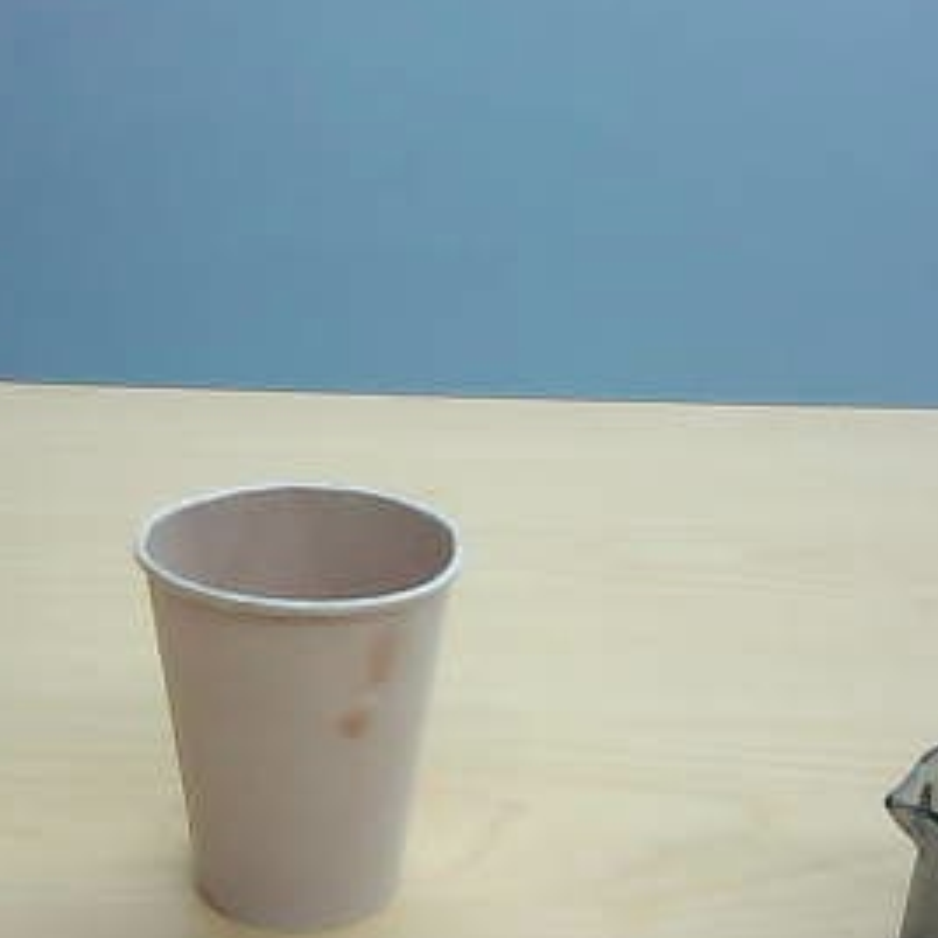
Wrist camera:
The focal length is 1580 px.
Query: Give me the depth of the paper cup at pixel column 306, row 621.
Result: 342 mm
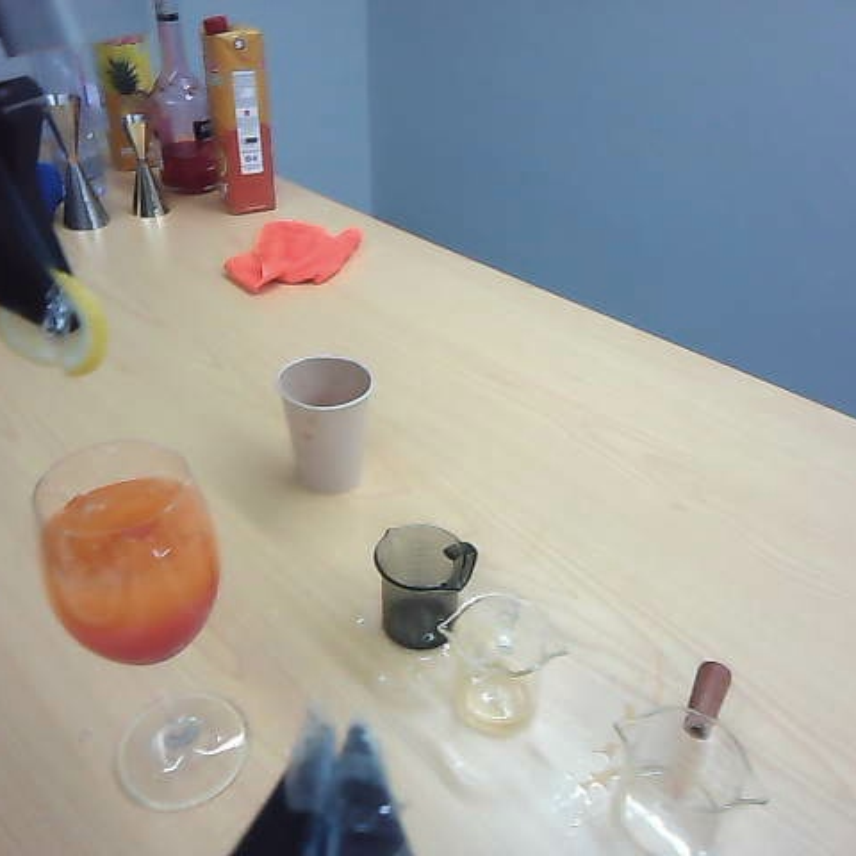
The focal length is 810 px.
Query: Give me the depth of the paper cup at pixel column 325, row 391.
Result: 665 mm
